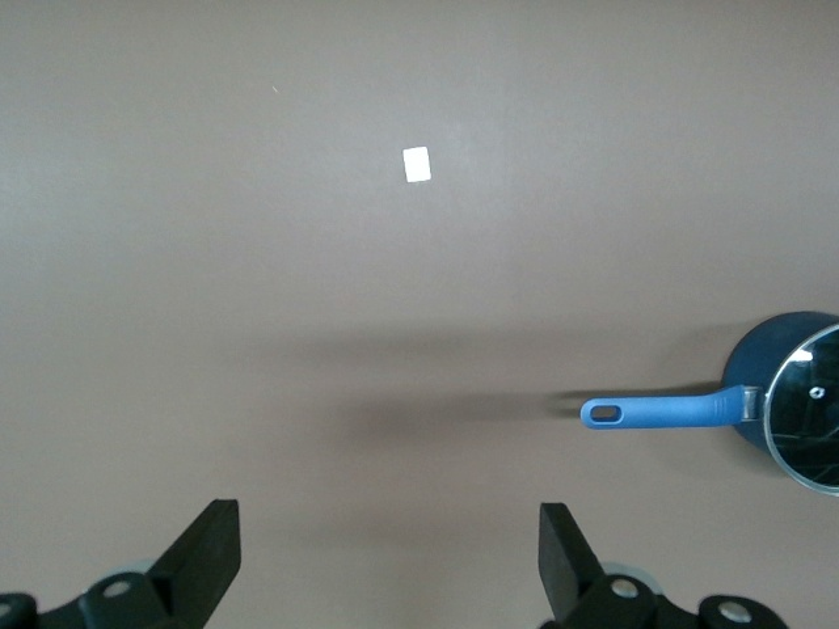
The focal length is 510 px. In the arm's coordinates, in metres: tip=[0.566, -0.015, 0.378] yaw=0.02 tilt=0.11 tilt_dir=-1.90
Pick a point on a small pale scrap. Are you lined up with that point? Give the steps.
Small pale scrap: at (417, 167)
Spot straight below the gripper: (427, 310)
Gap right in the image ≈ -0.007 m
Gap up in the image ≈ 0.148 m
Image right, in the arm's axes = (cos(yaw), sin(yaw)) = (cos(0.02), sin(0.02)) = (1.000, 0.020)
Image up, in the arm's axes = (-sin(yaw), cos(yaw)) = (-0.020, 1.000)
Move = gap right · image right + gap up · image up = -0.007 · (1.000, 0.020) + 0.148 · (-0.020, 1.000) = (-0.010, 0.148) m
Target = tip + move = (0.566, -0.015) + (-0.010, 0.148) = (0.556, 0.133) m
Distance to move = √((-0.010)² + 0.148²) = 0.148 m
Lined up (within 0.02 m)? 0.148 ≥ 0.02, so no
